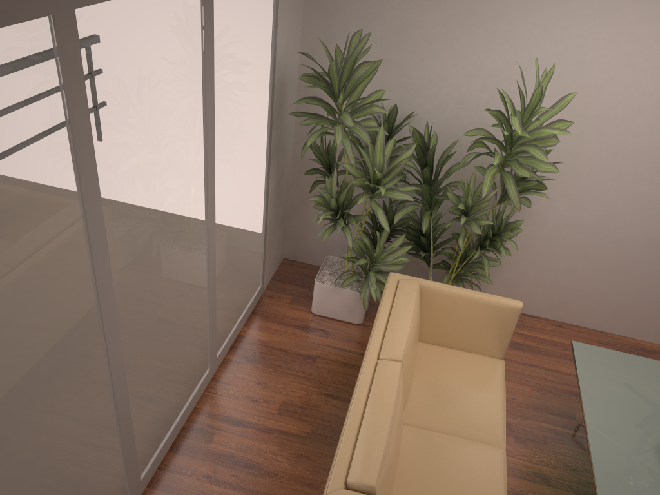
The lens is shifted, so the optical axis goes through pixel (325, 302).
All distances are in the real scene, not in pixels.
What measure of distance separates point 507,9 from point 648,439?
2.74 metres

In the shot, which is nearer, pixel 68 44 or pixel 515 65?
pixel 68 44

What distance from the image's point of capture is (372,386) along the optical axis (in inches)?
110

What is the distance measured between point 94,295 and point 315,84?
2.12m

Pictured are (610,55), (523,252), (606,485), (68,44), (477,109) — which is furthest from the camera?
(523,252)

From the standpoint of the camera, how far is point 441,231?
431 centimetres

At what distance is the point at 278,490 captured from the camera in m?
3.20

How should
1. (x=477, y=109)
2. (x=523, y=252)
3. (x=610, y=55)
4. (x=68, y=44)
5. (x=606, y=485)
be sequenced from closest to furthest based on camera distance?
(x=68, y=44) < (x=606, y=485) < (x=610, y=55) < (x=477, y=109) < (x=523, y=252)

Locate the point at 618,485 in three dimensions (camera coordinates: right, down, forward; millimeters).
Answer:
(1434, 897, 2789)

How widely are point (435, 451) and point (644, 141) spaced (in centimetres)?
262

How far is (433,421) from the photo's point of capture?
126 inches

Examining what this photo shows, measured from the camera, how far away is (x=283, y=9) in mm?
3533

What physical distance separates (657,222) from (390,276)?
2.12 metres

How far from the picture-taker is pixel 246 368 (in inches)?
156

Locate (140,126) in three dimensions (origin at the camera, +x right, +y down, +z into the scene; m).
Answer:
(-0.71, -0.68, 2.19)

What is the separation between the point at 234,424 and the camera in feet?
11.7

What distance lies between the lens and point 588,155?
13.2ft

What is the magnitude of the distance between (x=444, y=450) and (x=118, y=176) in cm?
210

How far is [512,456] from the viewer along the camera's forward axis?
11.8 ft

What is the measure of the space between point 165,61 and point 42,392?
1.35 meters

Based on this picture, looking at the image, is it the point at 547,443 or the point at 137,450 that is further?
the point at 547,443

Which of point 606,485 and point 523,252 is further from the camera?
point 523,252

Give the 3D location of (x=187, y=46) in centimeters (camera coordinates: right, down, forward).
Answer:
(-59, -109, 241)
